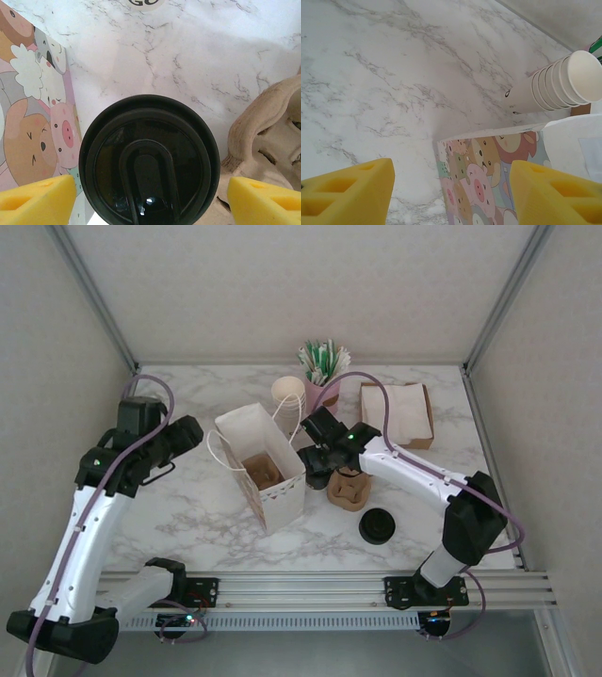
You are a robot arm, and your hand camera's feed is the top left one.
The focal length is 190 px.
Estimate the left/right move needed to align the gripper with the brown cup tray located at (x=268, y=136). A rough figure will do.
That's 12 cm right.
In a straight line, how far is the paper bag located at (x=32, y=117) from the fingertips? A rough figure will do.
I estimate 11 cm.
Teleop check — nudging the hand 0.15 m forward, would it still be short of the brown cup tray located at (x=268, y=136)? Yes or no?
no
